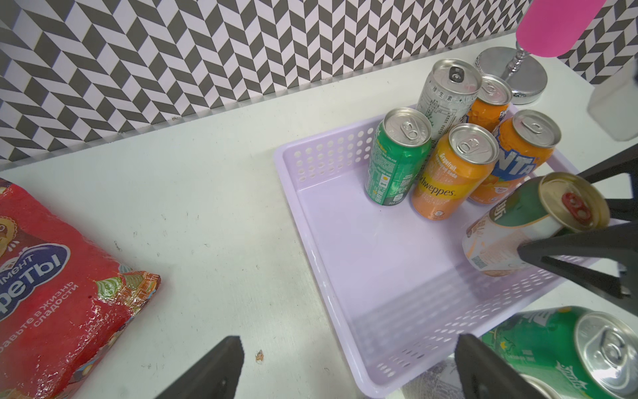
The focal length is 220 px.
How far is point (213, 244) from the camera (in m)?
0.302
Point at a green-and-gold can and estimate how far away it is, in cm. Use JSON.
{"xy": [531, 225], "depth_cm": 19.0}
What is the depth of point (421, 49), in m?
0.526
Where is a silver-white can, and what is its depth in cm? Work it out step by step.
Position in the image: (445, 93)
Edges: (420, 93), (466, 114)
Size in pixels = √((466 − 420)² + (114 − 93)²) = 51 px
Real size ≈ 5.4 cm
Depth = focal length × real size ÷ size in pixels = 220 × 5.4 ÷ 51 = 23.3 cm
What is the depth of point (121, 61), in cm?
32.0
